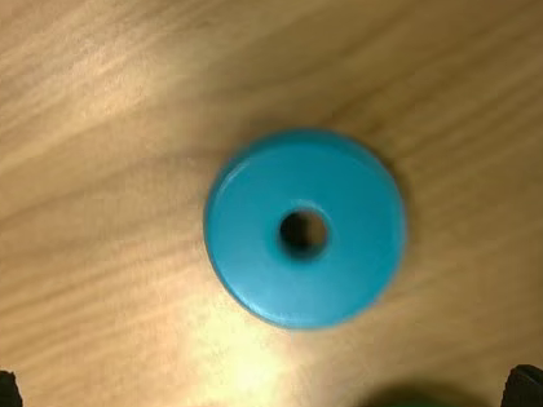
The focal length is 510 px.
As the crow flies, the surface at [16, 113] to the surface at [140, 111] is 4.5 cm.
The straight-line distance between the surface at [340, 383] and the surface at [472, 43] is 12.0 cm.
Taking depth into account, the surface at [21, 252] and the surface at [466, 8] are 17.0 cm apart.
